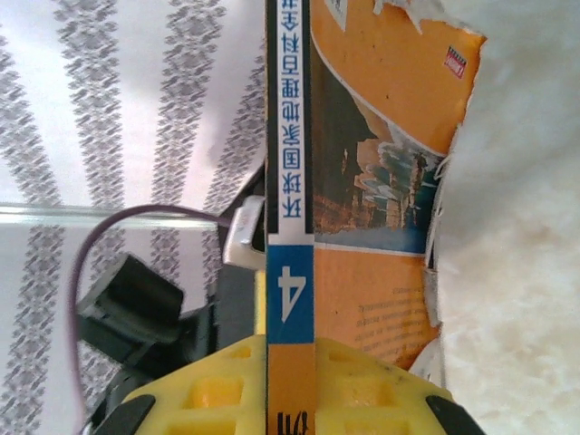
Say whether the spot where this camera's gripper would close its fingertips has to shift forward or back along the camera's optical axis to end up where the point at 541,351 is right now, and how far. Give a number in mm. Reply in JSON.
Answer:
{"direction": "forward", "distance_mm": 156}

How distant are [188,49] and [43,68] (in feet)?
0.70

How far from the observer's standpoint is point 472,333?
30.2 centimetres

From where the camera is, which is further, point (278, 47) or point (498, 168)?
point (498, 168)

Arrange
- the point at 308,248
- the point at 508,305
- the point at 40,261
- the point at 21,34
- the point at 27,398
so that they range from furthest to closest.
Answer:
the point at 40,261, the point at 27,398, the point at 21,34, the point at 508,305, the point at 308,248

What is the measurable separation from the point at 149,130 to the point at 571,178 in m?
0.64

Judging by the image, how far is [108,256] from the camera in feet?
2.88

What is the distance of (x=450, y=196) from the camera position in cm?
32.8

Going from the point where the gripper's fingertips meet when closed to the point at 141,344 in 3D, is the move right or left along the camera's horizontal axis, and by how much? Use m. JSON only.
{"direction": "left", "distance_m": 0.115}

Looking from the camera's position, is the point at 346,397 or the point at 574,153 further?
the point at 574,153

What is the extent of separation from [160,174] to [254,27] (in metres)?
0.42

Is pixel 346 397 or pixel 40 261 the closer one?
pixel 346 397

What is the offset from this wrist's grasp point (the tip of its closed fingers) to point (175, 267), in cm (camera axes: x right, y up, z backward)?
(-30.0, -8.6, -83.6)

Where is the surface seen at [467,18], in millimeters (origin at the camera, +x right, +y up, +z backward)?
(158, 181, -315)

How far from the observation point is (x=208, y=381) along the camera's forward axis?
7.0cm

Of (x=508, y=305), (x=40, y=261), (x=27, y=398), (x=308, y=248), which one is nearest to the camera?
(x=308, y=248)

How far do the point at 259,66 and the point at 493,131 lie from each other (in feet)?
1.28

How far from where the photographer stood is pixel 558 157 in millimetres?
243

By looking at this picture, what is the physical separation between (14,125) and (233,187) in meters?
0.44

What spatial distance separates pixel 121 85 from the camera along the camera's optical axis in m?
0.56

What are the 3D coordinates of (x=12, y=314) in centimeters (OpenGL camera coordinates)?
(-59.3, -20.0, -75.2)

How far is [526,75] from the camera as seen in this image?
0.870 feet

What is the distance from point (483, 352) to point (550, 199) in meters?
0.13

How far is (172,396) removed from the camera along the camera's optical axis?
64mm

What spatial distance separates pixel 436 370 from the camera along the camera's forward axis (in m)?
0.32

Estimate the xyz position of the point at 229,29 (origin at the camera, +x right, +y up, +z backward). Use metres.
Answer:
(-0.085, 0.271, -0.500)

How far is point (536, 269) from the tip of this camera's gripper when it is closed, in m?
0.24
